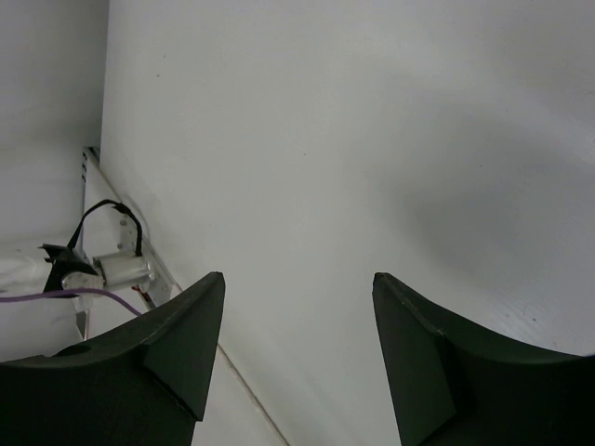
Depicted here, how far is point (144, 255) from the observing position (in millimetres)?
650

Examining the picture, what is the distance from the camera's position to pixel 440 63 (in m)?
0.253

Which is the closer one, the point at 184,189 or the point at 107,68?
the point at 184,189

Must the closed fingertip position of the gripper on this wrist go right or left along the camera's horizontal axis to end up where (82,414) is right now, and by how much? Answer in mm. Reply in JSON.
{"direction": "left", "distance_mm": 31}

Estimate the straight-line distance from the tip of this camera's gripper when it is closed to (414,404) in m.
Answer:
0.066

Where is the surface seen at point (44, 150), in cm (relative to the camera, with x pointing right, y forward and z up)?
(-54.9, 76.3, 16.4)

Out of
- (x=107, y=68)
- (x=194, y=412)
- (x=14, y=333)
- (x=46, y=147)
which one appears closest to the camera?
(x=194, y=412)

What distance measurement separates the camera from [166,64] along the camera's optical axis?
1.661 ft

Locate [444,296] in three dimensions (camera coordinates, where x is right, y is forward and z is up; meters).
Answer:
(0.108, 0.280, -0.053)

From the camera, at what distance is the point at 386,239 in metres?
0.308

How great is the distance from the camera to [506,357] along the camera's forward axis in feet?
0.211

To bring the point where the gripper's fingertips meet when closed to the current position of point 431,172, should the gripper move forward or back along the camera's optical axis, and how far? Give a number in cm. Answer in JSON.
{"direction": "forward", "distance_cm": 12.2}

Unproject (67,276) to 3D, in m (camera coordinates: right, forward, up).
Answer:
(-0.360, 0.551, -0.074)

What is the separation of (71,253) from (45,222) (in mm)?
393

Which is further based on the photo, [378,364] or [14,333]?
[14,333]

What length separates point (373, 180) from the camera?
0.307m

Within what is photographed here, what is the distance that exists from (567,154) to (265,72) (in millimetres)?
278

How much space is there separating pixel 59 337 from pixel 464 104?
54.74 inches

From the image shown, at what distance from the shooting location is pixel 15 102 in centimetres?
67.6

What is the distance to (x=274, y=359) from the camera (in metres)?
0.446

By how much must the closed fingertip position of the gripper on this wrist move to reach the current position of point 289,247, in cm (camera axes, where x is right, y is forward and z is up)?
(-1.3, 24.4, 0.0)

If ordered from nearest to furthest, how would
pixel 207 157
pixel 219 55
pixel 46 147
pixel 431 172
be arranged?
pixel 431 172
pixel 219 55
pixel 207 157
pixel 46 147

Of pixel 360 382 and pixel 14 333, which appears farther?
pixel 14 333

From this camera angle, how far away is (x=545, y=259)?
22.9 cm

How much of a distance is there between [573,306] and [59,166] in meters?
0.938

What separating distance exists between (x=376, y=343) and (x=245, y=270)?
194mm

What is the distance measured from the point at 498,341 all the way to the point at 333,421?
0.364 metres
